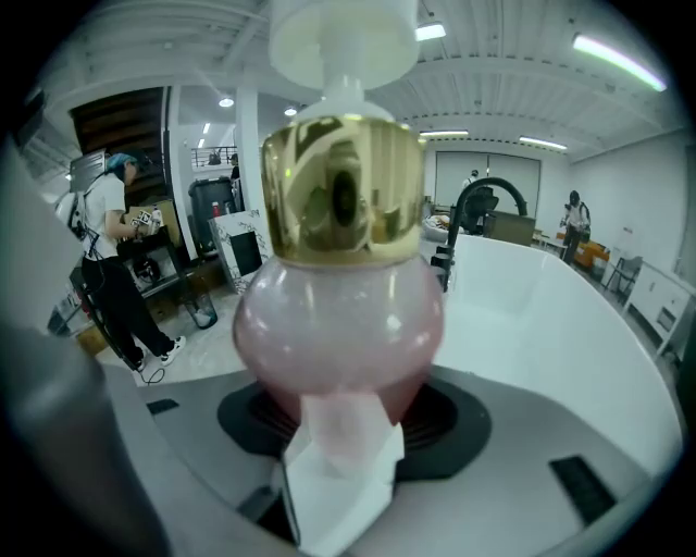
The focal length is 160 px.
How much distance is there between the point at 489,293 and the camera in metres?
0.879

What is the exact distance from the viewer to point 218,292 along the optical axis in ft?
5.298

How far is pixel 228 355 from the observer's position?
863 millimetres

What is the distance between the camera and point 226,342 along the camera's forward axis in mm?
964

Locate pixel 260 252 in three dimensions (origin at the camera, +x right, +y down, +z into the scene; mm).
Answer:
(-991, -293, 1663)

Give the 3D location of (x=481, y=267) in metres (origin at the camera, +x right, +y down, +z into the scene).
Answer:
(0.833, -0.080, 0.892)

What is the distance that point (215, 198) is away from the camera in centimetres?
162.5

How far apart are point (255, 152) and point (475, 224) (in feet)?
11.403

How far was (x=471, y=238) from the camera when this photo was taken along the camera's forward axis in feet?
3.066

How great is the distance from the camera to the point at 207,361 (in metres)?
0.792

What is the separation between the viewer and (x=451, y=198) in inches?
184.20

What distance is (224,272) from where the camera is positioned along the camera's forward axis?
1.741 meters

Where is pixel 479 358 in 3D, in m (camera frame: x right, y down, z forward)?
(0.622, 0.383, 0.636)
